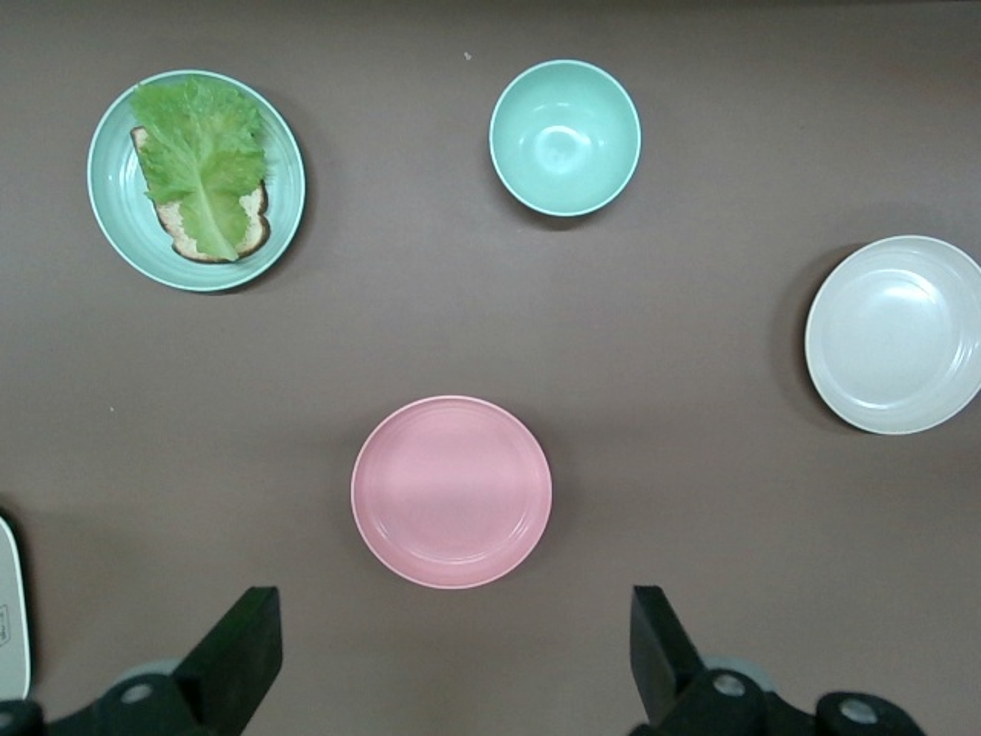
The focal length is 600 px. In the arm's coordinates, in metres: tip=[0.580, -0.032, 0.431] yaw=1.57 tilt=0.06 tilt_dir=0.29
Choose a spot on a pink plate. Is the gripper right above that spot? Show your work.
Pink plate: pixel (451, 483)
Going straight down, the gripper lands at: (478, 375)
Error right in the image ≈ -0.030 m
Error up in the image ≈ -0.111 m
Image right, in the arm's axes = (cos(yaw), sin(yaw)) = (cos(1.57), sin(1.57)) = (0.001, 1.000)
Image up, in the arm's axes = (-sin(yaw), cos(yaw)) = (-1.000, 0.001)
Move = error right × image right + error up × image up = -0.030 × (0.001, 1.000) + (-0.111) × (-1.000, 0.001) = (0.111, -0.030) m
New position = tip + move = (0.580, -0.032) + (0.111, -0.030) = (0.691, -0.062) m
Distance to move = √(0.111² + (-0.030)²) = 0.115 m
Lined up (within 0.02 m)? 0.115 ≥ 0.02, so no
